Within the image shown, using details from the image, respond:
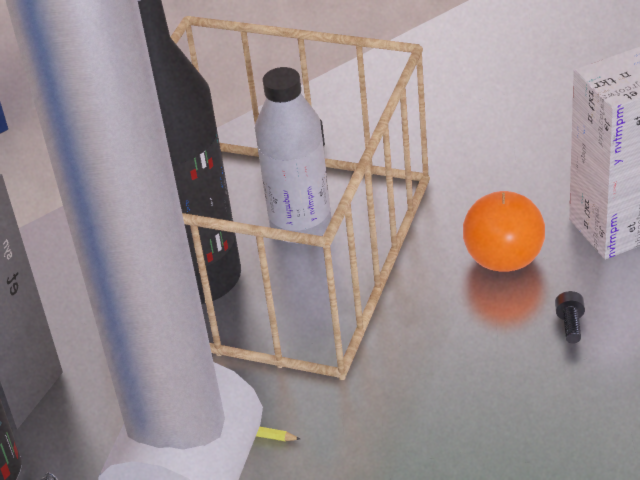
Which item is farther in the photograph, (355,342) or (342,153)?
(342,153)

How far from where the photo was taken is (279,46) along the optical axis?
9.730ft

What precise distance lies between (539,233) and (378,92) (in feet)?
0.941

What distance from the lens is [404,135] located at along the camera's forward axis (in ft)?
4.033

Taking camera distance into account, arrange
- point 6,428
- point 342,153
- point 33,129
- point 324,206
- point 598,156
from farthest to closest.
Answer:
point 33,129, point 342,153, point 324,206, point 598,156, point 6,428

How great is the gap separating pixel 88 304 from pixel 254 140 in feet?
0.792

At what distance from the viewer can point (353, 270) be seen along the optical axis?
1146mm

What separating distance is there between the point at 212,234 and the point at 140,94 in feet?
1.535

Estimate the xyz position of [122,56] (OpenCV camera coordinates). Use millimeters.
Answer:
(-94, -87, 713)

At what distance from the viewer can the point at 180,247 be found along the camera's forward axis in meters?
0.810

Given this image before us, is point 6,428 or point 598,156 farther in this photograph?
point 598,156

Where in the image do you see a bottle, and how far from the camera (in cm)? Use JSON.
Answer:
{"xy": [292, 156], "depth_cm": 121.7}

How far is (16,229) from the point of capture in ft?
3.570

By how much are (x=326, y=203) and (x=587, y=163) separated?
0.731 feet

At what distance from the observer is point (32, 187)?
2.714 meters

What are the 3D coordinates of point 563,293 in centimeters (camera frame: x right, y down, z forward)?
(19.1, 4.2, 118.0)

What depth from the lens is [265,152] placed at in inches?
48.20

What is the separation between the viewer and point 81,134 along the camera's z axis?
2.403ft
